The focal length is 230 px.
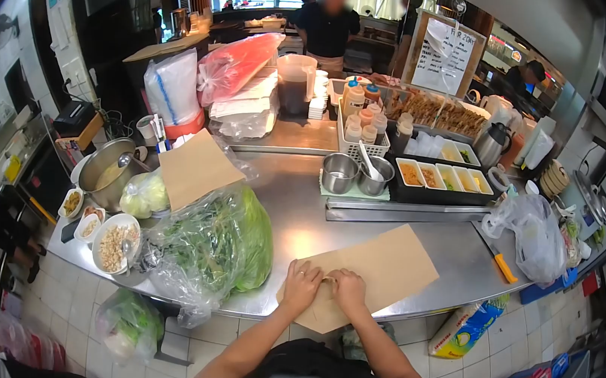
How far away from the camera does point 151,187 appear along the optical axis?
1.999 ft

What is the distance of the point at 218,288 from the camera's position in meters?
0.410

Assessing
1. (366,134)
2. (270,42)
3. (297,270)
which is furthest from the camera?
(270,42)

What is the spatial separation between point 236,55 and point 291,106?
343 mm

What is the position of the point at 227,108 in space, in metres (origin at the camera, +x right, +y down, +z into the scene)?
(-0.263, -0.283, 0.740)

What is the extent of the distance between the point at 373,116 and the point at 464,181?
0.475 metres

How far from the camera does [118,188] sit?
2.074ft

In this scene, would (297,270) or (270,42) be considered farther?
(270,42)

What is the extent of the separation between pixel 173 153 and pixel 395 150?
79.1 cm

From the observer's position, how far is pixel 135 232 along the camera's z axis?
0.597 meters

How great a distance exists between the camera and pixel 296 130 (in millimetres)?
953

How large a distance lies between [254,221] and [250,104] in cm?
43.2

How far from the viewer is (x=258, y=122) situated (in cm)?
82.2

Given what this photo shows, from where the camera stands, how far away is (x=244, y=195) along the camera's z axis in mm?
621

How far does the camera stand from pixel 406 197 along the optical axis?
755mm

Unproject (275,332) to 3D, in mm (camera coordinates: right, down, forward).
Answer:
(-53, 284, 391)

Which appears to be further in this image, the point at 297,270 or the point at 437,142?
the point at 437,142

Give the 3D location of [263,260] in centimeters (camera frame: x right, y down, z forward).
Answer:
(-9.5, 17.1, 52.8)

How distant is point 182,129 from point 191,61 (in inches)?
11.31

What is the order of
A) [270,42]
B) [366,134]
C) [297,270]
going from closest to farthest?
[297,270]
[366,134]
[270,42]

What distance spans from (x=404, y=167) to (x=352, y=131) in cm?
24.0

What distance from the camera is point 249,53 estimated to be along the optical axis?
783 mm
